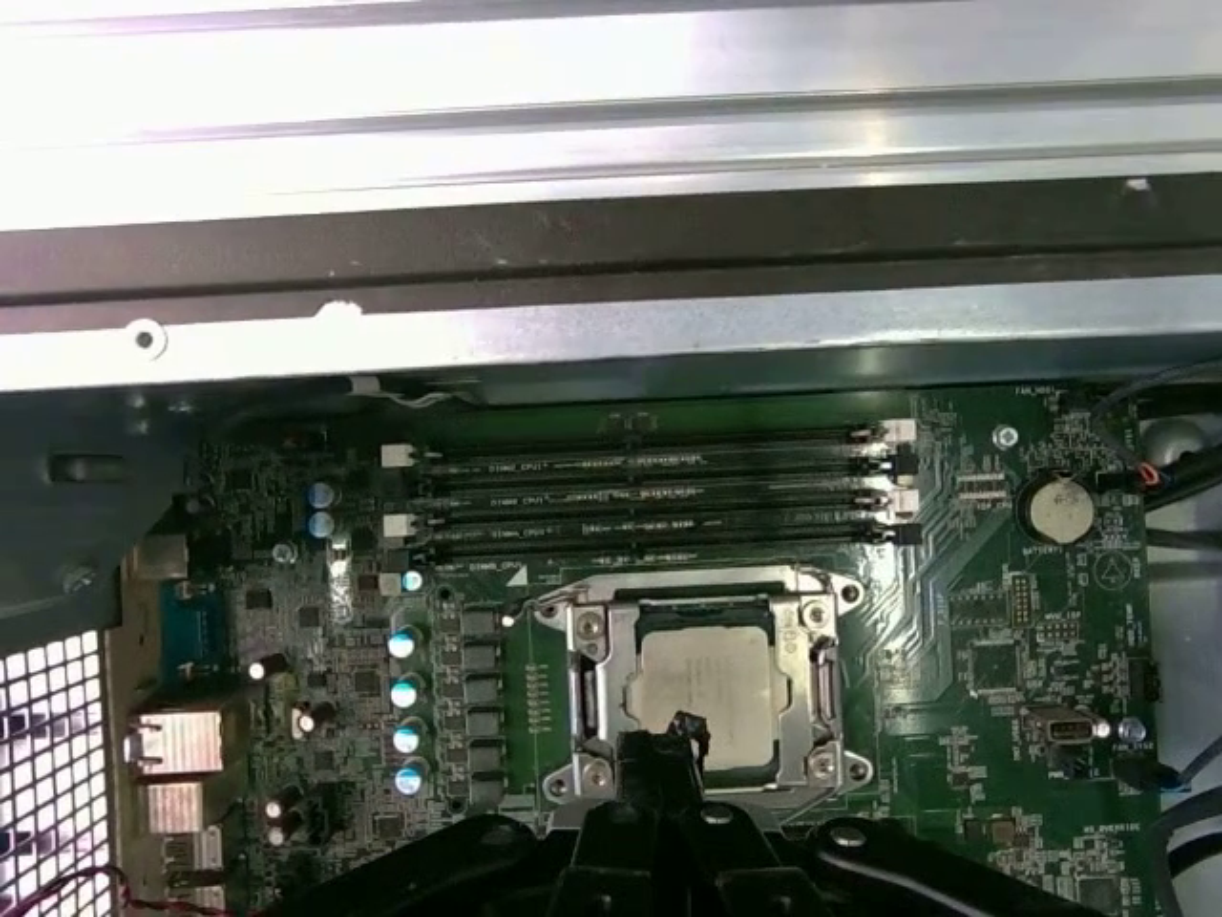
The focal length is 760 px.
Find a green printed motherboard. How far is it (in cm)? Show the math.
Pixel: (888, 583)
Edge pixels: (230, 650), (1150, 650)
Apparent size = 1150 - 230 = 920 px
True size ≈ 29.4 cm
Depth = focal length * true size / apparent size = 760 * 29.4 / 920 = 24.3 cm
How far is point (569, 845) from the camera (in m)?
0.110
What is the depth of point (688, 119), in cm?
26.4
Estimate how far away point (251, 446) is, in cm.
24.0
